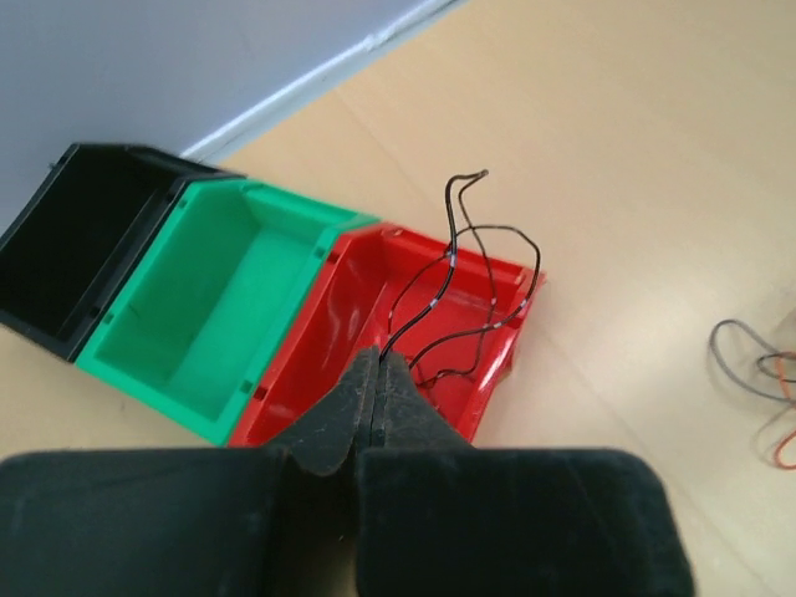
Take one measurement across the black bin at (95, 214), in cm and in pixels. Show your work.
Physical size ≈ 17.5 cm
Edges: (7, 325), (163, 153)
Apparent size = √((163 - 7)² + (325 - 153)²) = 232 px
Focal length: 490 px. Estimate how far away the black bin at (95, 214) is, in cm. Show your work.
Depth = focal length · physical size / apparent size = 490 · 17.5 / 232 = 37.0 cm
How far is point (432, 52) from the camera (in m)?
0.446
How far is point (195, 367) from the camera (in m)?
0.365
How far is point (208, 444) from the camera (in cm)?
34.4
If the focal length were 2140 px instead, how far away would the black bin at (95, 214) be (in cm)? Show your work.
Depth = focal length · physical size / apparent size = 2140 · 17.5 / 232 = 161.4 cm
